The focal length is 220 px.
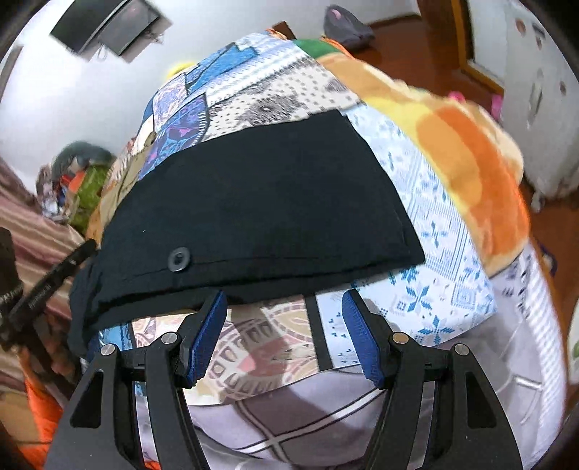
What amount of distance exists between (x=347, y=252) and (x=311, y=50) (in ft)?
1.50

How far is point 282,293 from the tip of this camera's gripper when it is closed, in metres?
0.006

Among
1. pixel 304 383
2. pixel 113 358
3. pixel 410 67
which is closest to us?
pixel 113 358

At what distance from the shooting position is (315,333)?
0.391ft

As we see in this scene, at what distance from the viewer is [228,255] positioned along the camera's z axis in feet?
0.44

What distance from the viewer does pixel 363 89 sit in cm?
24.1

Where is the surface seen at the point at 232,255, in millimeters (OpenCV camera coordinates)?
(-30, 9, 133)

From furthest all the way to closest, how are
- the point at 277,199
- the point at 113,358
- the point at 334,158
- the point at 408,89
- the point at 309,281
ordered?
the point at 408,89 → the point at 334,158 → the point at 277,199 → the point at 309,281 → the point at 113,358

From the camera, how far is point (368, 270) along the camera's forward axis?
13.0cm

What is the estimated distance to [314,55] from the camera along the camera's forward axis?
0.33 m

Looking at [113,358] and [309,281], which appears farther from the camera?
[309,281]

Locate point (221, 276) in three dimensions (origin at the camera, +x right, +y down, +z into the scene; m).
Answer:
(-0.037, 0.021, 0.130)

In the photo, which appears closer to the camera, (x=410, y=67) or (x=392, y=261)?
(x=392, y=261)

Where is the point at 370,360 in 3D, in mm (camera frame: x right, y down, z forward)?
(33, 45, 71)

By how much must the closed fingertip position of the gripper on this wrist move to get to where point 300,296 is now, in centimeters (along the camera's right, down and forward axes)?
(1.0, -0.3, 0.4)

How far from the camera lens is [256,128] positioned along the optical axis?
218 mm

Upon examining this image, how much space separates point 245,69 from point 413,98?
36.4 centimetres

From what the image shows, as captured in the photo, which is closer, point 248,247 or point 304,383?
point 304,383

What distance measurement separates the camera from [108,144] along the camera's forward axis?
51.68 inches

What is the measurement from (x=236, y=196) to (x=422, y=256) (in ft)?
0.45

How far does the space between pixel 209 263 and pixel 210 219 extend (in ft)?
0.12

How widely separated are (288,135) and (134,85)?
5.633 ft

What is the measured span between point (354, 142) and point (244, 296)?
16.1 centimetres

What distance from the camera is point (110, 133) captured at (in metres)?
1.25

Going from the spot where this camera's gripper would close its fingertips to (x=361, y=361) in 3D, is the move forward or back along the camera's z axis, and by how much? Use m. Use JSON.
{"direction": "back", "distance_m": 0.050}

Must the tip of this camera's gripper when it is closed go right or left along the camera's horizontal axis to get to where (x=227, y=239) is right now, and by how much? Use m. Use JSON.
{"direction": "left", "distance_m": 0.036}

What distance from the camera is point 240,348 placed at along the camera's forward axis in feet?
0.39
